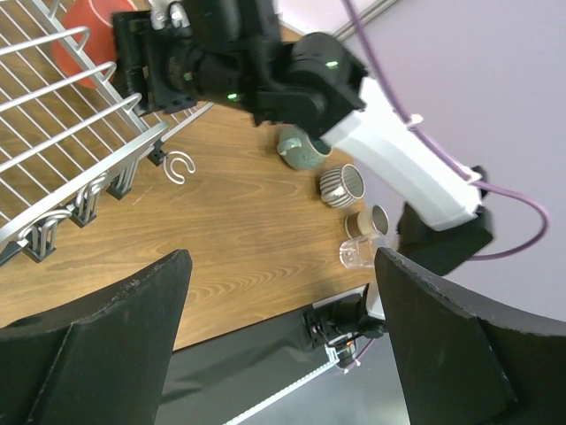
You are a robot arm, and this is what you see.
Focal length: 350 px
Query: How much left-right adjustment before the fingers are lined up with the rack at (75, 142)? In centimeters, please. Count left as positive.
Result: +26.6
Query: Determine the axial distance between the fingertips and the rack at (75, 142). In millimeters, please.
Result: 270
